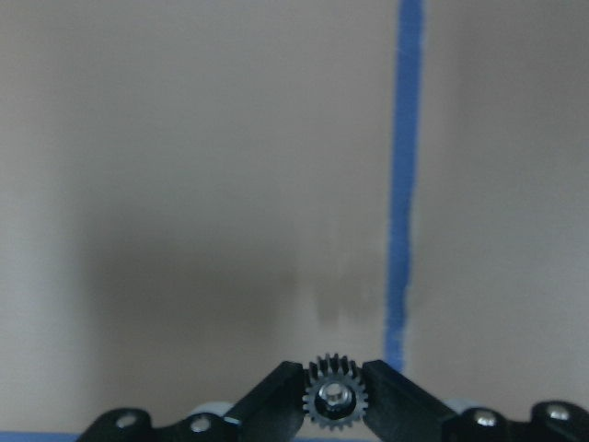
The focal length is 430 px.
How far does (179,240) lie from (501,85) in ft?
0.47

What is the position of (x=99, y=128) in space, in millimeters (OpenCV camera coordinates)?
(-77, -37, 167)

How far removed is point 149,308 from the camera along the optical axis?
0.18 meters

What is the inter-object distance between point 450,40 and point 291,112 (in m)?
0.07

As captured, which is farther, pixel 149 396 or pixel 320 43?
pixel 149 396

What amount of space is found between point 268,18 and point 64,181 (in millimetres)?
102

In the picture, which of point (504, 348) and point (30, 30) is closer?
point (30, 30)

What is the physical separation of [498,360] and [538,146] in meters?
0.09

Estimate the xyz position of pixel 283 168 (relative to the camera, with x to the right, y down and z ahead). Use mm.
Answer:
(-5, -21, 170)

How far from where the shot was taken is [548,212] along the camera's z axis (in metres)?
0.17

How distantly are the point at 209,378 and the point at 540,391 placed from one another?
146mm

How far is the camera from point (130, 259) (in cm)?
17.6

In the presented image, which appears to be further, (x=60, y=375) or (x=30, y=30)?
(x=60, y=375)

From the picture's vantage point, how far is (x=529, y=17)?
0.532ft

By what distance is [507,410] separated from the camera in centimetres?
18.9

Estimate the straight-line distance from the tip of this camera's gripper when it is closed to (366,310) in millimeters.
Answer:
33

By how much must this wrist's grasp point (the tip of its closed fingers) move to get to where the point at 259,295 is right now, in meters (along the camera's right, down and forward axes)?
(-0.028, -0.027, 0.019)

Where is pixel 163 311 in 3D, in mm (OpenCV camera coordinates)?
(-56, 37, 180)

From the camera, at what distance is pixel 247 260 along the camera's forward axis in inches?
6.94

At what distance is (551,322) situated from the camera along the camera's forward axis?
0.598ft

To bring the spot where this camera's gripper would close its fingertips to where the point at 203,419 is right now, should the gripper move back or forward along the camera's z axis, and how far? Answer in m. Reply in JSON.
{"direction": "back", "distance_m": 0.054}

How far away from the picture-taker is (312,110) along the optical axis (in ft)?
0.55

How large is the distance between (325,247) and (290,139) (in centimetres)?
4.6

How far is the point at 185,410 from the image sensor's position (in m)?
0.19

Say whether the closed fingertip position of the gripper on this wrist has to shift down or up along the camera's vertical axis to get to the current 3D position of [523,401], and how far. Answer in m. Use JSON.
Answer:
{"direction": "down", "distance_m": 0.021}
